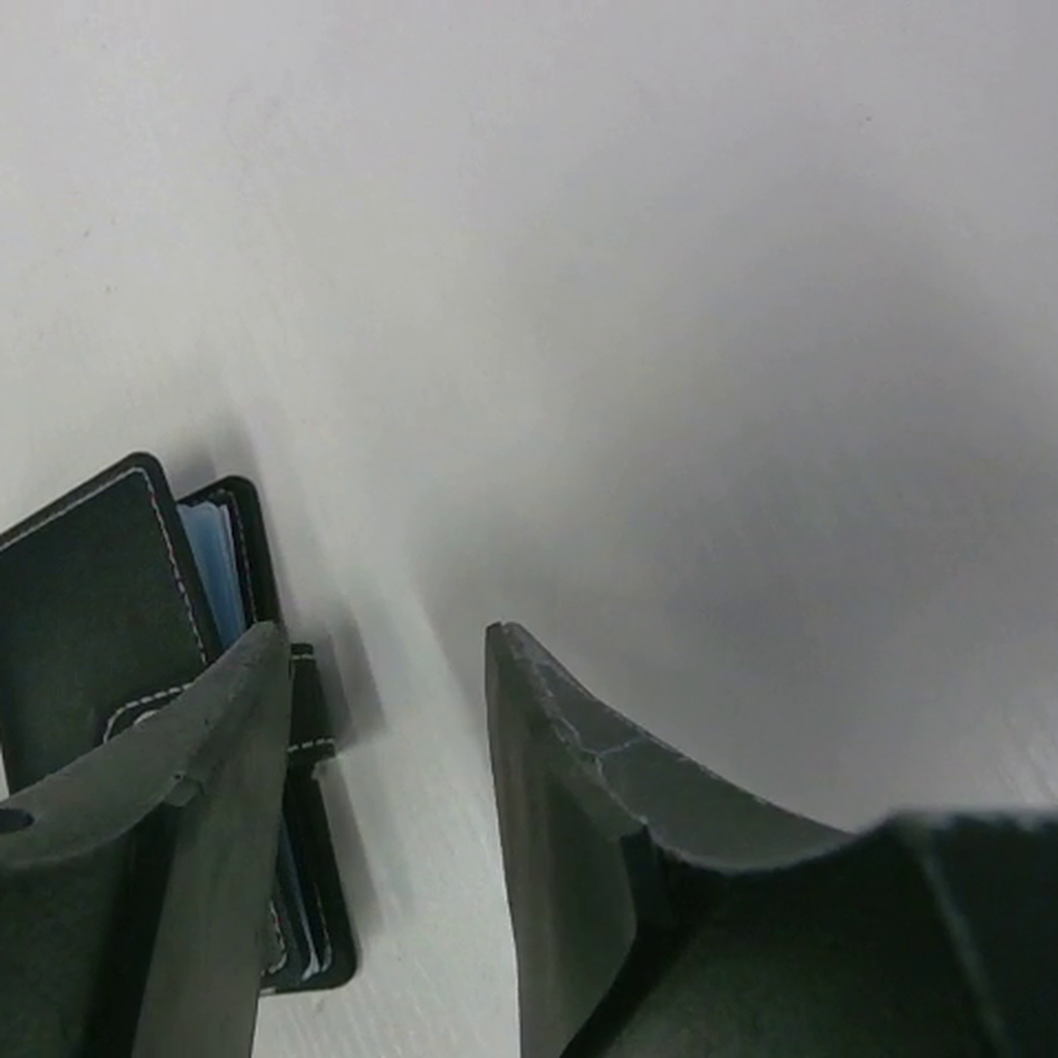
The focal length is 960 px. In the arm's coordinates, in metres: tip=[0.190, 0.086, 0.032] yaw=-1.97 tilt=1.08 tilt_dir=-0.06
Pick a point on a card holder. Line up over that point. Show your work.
Card holder: at (98, 583)
Where the gripper would land: (466, 637)
Offset right in the picture ~ -0.077 m
Offset up in the picture ~ 0.011 m
Picture right, in the arm's axes = (cos(yaw), sin(yaw)) = (cos(-1.97), sin(-1.97)) = (-0.389, -0.921)
Picture up, in the arm's axes = (-sin(yaw), cos(yaw)) = (0.921, -0.389)
Move = offset right * picture right + offset up * picture up = -0.077 * (-0.389, -0.921) + 0.011 * (0.921, -0.389) = (0.040, 0.067) m
New position = tip + move = (0.190, 0.086) + (0.040, 0.067) = (0.230, 0.153) m
Distance to move = sqrt(0.040**2 + 0.067**2) = 0.078 m
Lined up already (within 0.02 m)? 0.078 >= 0.02, so no
